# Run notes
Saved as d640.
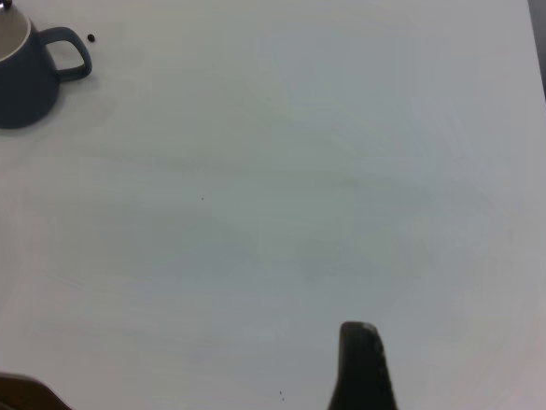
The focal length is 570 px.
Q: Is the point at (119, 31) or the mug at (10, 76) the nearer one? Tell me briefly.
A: Should be the mug at (10, 76).
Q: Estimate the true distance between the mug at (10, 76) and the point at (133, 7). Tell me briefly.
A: I get 0.191 m.
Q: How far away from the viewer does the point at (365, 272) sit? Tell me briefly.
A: 0.500 m.
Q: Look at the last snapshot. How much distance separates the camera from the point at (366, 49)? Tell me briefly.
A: I'd say 0.624 m.
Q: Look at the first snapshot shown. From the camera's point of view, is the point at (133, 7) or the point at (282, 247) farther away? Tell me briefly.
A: The point at (133, 7) is further away.
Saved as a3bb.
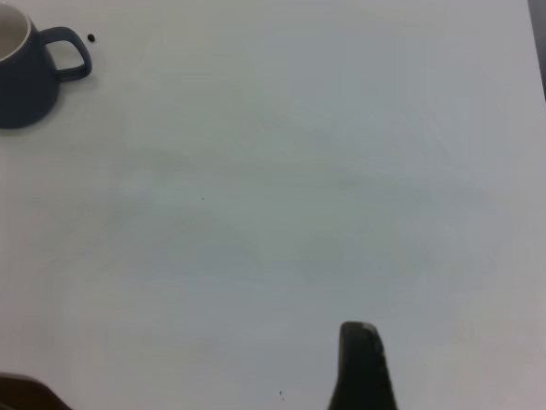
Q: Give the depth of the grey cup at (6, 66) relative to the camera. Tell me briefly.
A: Somewhere near 0.482 m.
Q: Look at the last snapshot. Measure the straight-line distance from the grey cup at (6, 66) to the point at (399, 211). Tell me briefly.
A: Estimated: 0.369 m.
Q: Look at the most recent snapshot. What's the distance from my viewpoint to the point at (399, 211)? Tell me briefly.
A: Somewhere near 0.531 m.
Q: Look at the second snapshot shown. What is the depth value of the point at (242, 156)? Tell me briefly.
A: Close to 0.550 m.
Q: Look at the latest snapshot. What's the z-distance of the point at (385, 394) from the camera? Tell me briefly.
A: I'd say 0.094 m.
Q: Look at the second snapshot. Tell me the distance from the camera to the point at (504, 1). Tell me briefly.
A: It's about 0.671 m away.
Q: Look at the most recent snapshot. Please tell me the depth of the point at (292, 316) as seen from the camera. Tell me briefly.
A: 0.478 m from the camera.
